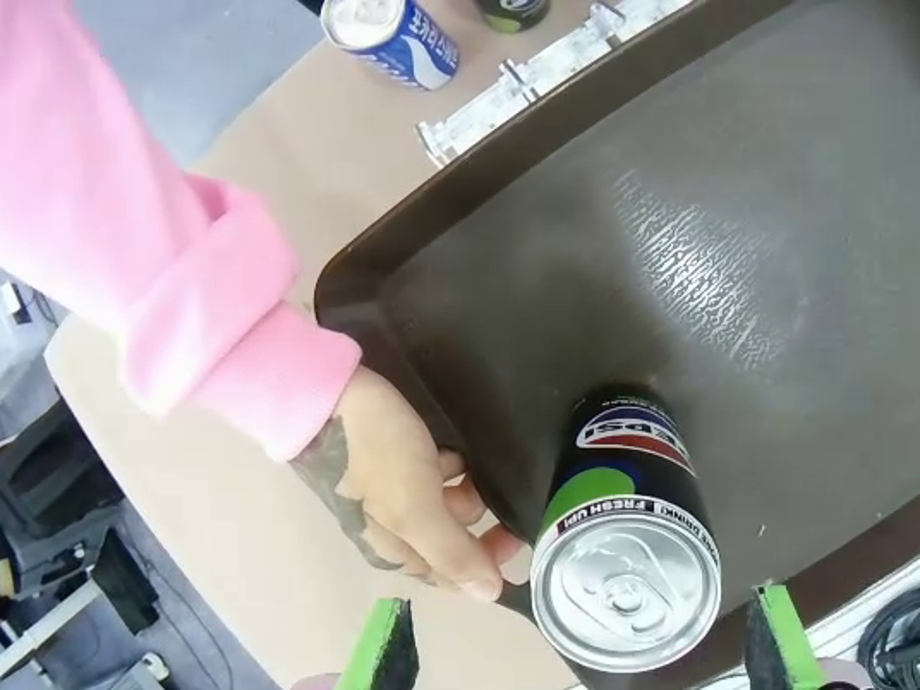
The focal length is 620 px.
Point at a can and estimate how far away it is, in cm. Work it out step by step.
Position in the image: (625, 558)
Endpoints: (541, 530), (709, 530)
Span in pixels = 709 − 541 = 168 px
Real span ≈ 5.1 cm
Depth = focal length × real span ÷ span in pixels = 620 × 5.1 ÷ 168 = 18.8 cm
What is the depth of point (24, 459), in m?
1.354
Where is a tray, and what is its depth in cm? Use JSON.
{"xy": [766, 218], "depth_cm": 25.6}
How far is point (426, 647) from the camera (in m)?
0.579
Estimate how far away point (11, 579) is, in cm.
137.4
